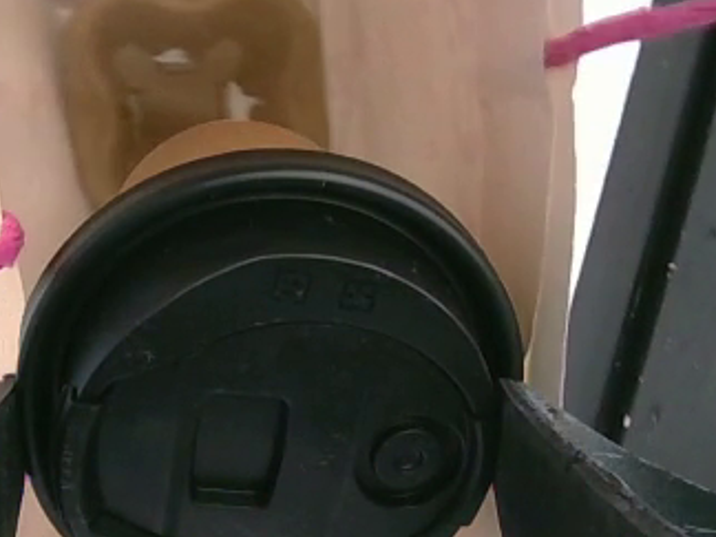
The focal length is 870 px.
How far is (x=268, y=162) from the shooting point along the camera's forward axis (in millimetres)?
132

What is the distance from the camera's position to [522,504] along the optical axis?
135 millimetres

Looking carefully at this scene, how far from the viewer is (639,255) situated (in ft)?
1.413

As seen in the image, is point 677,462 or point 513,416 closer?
point 513,416

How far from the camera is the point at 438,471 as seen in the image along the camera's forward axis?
14.3 cm

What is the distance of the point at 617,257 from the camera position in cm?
42.9

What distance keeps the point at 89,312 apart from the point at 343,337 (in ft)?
0.130

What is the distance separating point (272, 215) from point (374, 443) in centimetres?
4.0

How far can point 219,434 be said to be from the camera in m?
0.133

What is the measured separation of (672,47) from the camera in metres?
0.424

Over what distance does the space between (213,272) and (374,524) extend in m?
0.053

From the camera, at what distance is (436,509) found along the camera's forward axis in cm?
14.5

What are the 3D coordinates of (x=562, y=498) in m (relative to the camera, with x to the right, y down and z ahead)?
(0.027, 0.031, 0.117)

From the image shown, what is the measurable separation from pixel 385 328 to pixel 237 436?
2.9 cm

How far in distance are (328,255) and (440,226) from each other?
22 mm

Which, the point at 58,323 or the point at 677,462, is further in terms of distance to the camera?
the point at 677,462

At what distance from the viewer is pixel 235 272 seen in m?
0.122

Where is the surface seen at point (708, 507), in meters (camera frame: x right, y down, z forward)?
(0.037, 0.026, 0.095)

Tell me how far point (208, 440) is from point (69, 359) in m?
0.025

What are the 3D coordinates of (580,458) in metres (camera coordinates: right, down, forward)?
(0.028, 0.024, 0.112)

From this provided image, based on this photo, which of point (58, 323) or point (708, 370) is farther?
point (708, 370)
